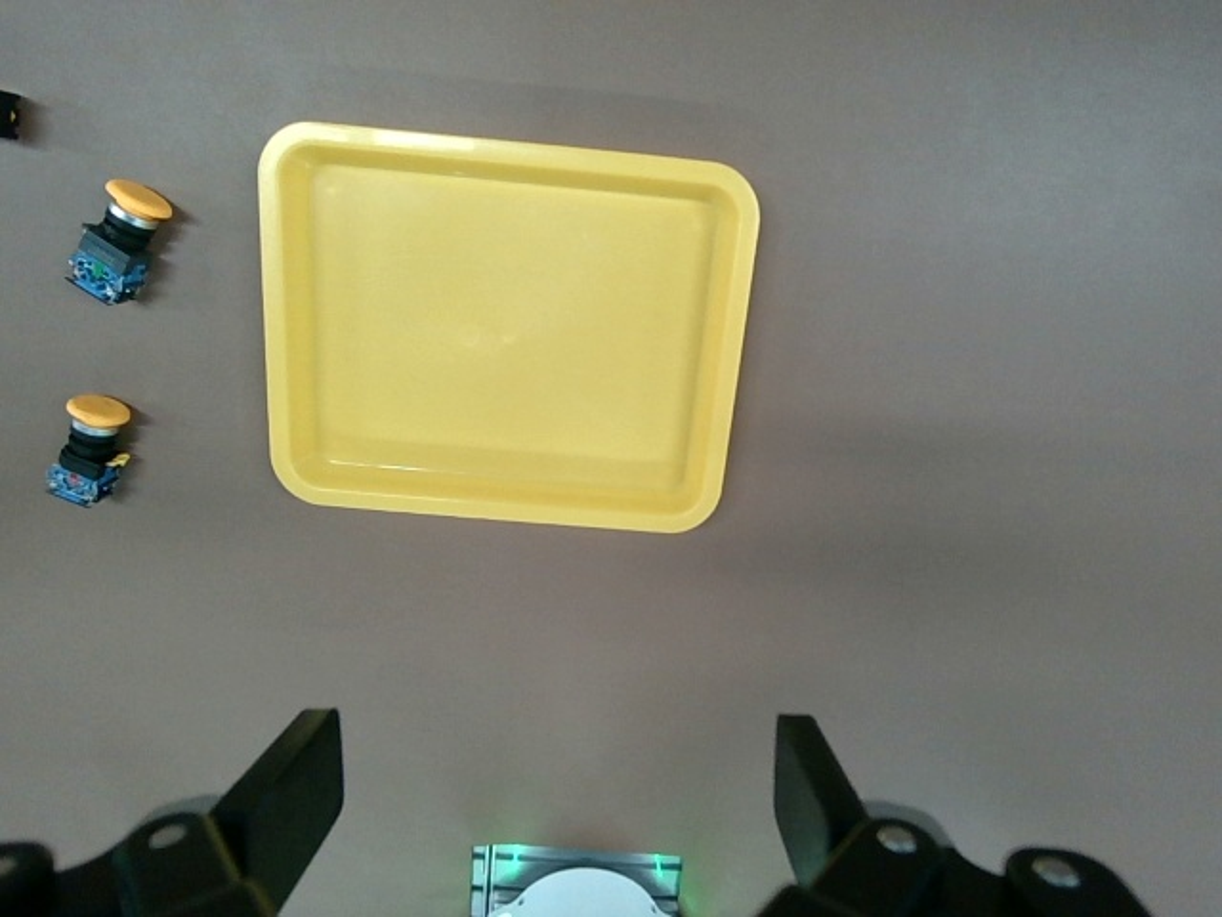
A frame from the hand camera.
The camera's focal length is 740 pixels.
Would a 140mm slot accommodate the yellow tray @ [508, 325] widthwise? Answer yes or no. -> no
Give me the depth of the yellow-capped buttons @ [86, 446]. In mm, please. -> 534mm
